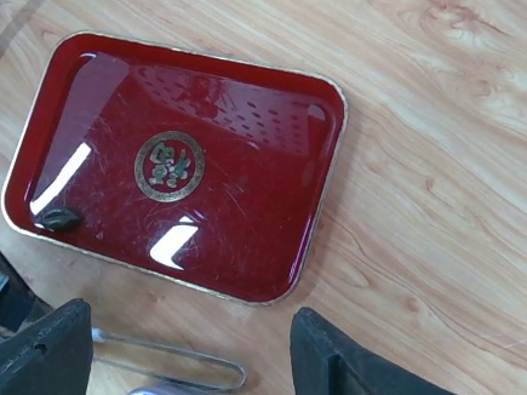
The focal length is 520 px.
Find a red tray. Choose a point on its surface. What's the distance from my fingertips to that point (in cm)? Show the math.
Where the fingertips would meet: at (189, 314), depth: about 14.9 cm
Red tray: at (178, 144), depth: about 39.9 cm
Forward = object depth - fingertip depth = 39.9 - 14.9 = 25.0 cm
Right of the fingertips: about -1.8 cm
Down from the fingertips: about -10.0 cm
Distance = sqrt(forward^2 + right^2 + down^2) = sqrt(25.0^2 + (-1.8)^2 + (-10.0)^2) = 27.0 cm
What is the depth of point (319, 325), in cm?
12.0
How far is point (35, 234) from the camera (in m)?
0.409
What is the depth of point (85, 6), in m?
0.437
